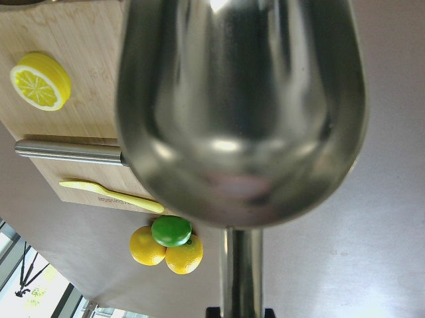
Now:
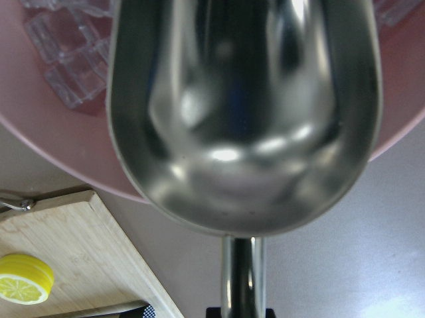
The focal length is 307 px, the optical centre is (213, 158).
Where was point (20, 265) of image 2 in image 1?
[42, 63]
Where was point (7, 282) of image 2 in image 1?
[27, 77]
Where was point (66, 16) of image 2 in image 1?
out of view
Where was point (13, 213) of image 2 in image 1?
[44, 2]
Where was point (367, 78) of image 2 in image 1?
moved
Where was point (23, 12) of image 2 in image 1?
out of view
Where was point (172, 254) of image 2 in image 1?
hidden
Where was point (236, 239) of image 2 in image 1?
moved
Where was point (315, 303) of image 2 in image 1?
hidden
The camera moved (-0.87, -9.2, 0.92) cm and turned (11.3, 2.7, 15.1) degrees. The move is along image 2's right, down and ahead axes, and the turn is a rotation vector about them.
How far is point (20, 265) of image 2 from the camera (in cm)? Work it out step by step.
In image 1: (42, 63)
Lens distortion: small
With the camera's turn undone = (42, 63) rotated by (-11.3, -2.7, -15.1) degrees = (16, 173)
Shift in y = 173 - 265 = -92 px
Pixels from centre = 173 - 158 = 15 px
Depth = (focal length × move down - pixels from centre × move ahead) / shift = (307 × (-9.2) - 15 × 0.92) / (-92) = (-2824.4 - 13.8) / (-92) = -2838.2 / (-92) = 30.8 cm
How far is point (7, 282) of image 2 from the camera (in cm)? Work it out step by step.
In image 1: (27, 77)
Lens distortion: small
With the camera's turn undone = (27, 77) rotated by (-11.3, -2.7, -15.1) degrees = (3, 190)
Shift in y = 190 - 282 = -92 px
Pixels from centre = 190 - 158 = 32 px
Depth = (focal length × move down - pixels from centre × move ahead) / shift = (307 × (-9.2) - 32 × 0.92) / (-92) = (-2824.4 - 29.44) / (-92) = -2853.84 / (-92) = 31.0 cm
